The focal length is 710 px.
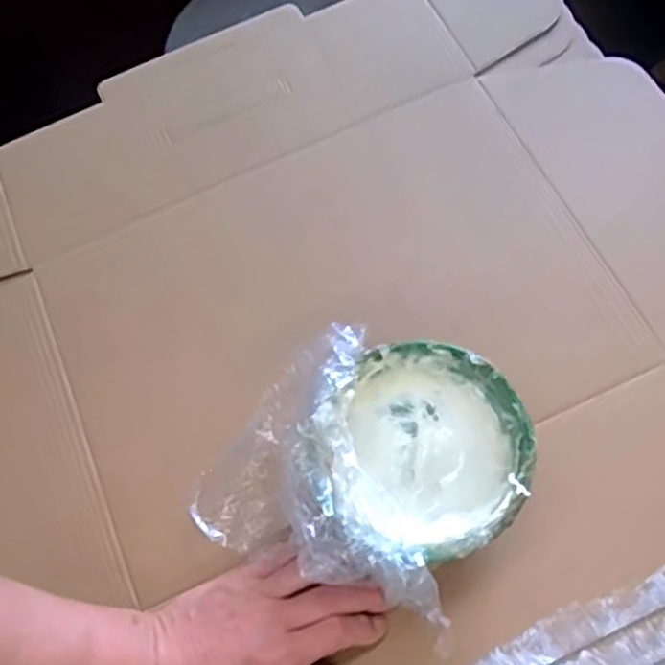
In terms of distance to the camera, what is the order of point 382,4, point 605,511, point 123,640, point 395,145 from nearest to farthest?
1. point 123,640
2. point 605,511
3. point 395,145
4. point 382,4

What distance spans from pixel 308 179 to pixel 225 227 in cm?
8.3

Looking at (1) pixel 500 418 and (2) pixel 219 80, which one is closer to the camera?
(1) pixel 500 418

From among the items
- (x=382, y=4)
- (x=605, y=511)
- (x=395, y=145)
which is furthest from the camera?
(x=382, y=4)

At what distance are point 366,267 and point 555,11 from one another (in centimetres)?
29.1

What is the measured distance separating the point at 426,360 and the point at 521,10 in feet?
1.27

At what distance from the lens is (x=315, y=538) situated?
0.40m

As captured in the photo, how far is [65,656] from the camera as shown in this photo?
378mm

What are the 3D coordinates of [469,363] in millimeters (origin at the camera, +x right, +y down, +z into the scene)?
(86, 20, 446)

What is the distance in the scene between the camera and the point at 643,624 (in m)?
0.44

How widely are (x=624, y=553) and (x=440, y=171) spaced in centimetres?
32.7

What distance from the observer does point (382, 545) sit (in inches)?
16.00

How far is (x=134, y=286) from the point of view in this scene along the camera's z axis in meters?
0.62

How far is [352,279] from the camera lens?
0.67 metres

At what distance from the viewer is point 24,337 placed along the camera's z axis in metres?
0.61

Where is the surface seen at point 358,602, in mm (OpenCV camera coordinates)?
(16, 169, 444)

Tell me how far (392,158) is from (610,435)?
0.944ft

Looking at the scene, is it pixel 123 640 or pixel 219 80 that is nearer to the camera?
pixel 123 640

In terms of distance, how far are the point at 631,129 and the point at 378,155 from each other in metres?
0.21

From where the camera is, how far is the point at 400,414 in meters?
0.49

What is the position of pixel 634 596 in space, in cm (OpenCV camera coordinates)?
(19.0, 16.6, 44.7)

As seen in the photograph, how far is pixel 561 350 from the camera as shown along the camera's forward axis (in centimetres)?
61.2

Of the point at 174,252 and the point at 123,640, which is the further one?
the point at 174,252
